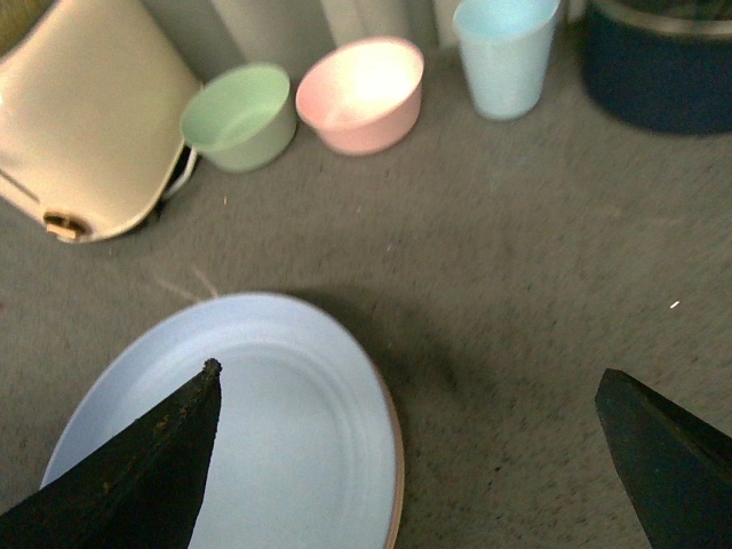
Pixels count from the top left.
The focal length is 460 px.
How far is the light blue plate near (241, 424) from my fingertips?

~9 in

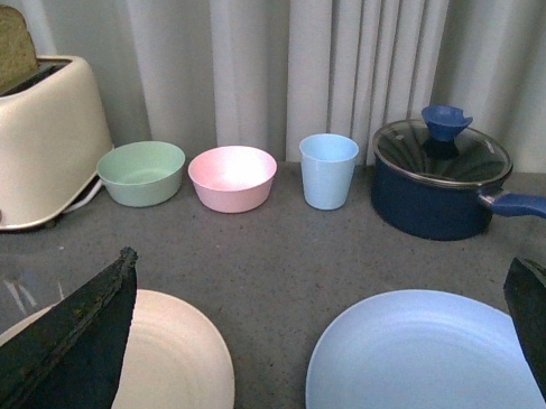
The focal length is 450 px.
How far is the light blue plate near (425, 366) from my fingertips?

~13 in

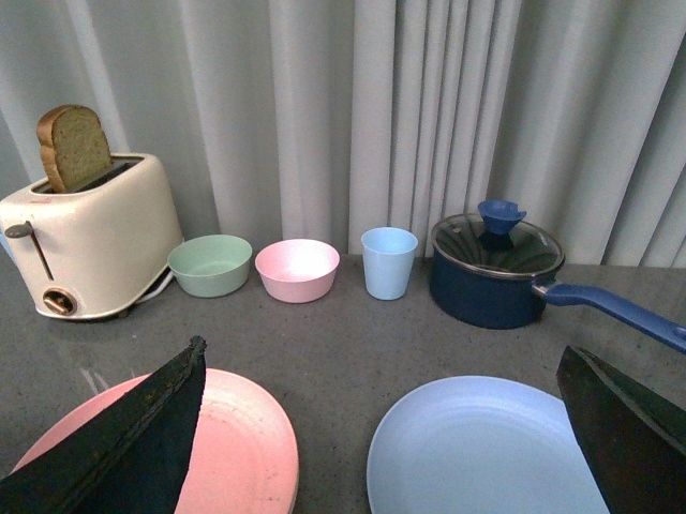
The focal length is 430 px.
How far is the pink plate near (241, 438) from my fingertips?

~13 in

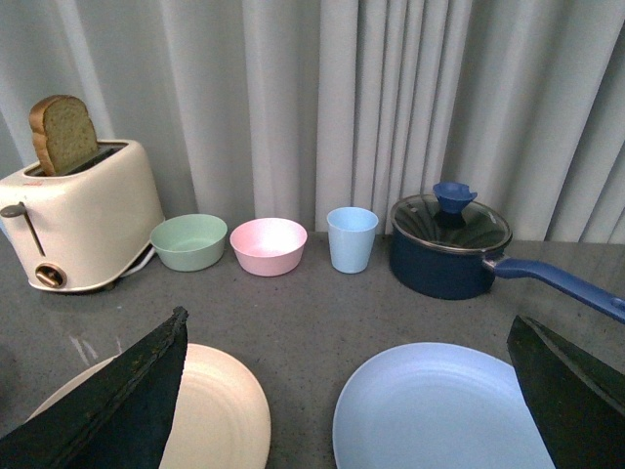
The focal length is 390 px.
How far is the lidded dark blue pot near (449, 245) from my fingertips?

~17 in

